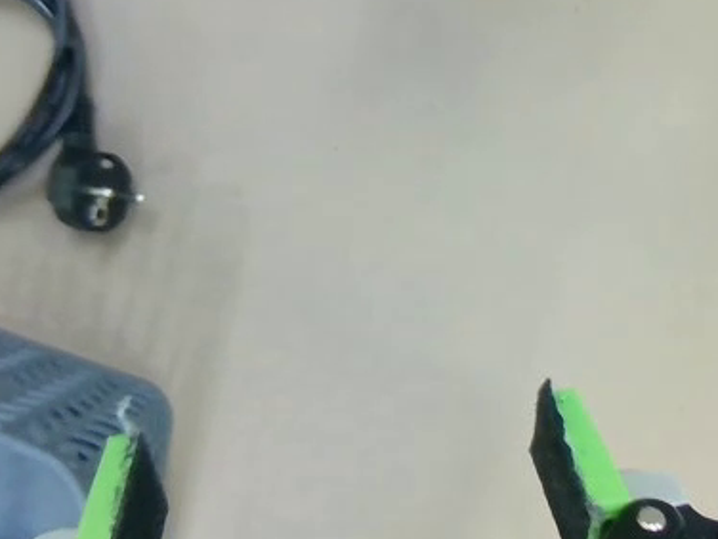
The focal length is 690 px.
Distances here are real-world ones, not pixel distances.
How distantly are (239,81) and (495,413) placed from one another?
0.669 feet

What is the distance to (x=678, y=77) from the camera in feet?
1.016

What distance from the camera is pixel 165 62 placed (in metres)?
0.322

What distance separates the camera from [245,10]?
0.318m

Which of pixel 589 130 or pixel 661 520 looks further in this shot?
pixel 589 130

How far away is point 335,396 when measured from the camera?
33.5 cm

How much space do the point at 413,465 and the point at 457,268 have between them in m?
0.101

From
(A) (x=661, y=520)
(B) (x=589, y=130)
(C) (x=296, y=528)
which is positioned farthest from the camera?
(C) (x=296, y=528)

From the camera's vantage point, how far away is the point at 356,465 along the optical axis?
0.338 meters

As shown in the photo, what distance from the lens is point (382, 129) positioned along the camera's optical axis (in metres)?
0.320

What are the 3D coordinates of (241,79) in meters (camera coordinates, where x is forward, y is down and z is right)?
(0.321, -0.091, -0.056)

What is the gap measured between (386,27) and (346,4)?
2.2 cm

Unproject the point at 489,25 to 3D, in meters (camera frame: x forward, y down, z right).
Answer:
(0.313, -0.116, 0.063)

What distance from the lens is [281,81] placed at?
32.0cm

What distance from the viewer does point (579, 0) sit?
1.014ft

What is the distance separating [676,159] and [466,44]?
11.8cm

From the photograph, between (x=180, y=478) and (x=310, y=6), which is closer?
(x=310, y=6)

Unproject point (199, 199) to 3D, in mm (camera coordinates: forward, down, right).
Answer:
(328, -34, -77)

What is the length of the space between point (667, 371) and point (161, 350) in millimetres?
256

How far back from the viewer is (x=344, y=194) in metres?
0.324

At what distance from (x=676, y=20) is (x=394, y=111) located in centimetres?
15.2

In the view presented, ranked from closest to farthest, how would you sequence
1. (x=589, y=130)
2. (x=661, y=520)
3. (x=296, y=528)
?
1. (x=661, y=520)
2. (x=589, y=130)
3. (x=296, y=528)
